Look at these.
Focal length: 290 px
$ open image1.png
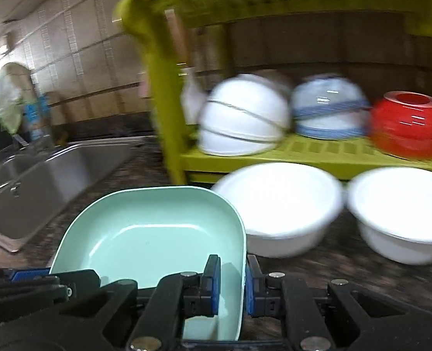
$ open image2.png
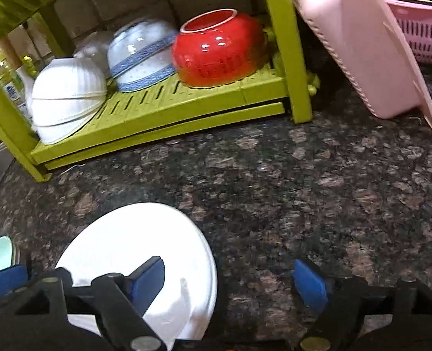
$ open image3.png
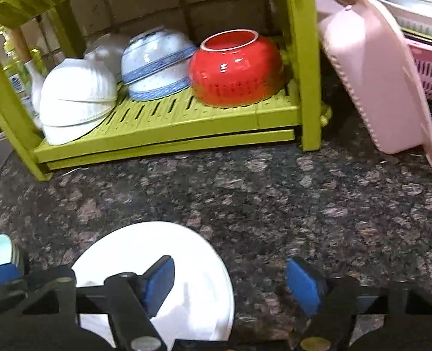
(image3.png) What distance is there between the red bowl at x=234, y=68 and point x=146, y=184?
The distance from the red bowl at x=234, y=68 to point x=146, y=184 is 17.8 centimetres.

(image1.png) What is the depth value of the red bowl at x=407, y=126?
In camera coordinates, the red bowl at x=407, y=126 has a depth of 29.5 centimetres.

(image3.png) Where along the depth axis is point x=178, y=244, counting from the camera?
The estimated depth of point x=178, y=244 from the camera is 19.2 centimetres.

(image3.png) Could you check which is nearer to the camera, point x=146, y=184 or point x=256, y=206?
For point x=146, y=184 versus point x=256, y=206, closer to the camera is point x=256, y=206.

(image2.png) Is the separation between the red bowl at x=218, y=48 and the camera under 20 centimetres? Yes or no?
no

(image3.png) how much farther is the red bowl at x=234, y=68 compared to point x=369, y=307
From the camera, the red bowl at x=234, y=68 is more distant than point x=369, y=307 by 23.6 centimetres.

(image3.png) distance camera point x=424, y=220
The distance from the camera to point x=424, y=220 comes out to 23.0 centimetres.

